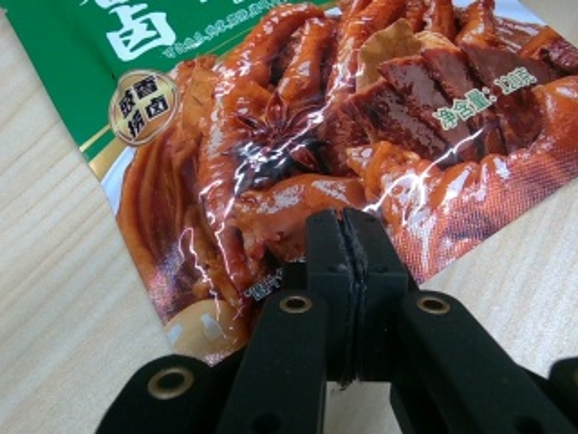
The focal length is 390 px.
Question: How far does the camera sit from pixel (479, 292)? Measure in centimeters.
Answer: 10.8cm

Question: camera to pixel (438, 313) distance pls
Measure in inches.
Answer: 2.6in

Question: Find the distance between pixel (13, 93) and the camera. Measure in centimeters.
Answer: 14.2cm

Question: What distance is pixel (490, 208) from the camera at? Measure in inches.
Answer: 4.3in

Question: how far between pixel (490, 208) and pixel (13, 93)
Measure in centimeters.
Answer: 16.4cm

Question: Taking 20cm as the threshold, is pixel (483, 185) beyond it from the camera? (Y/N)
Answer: N

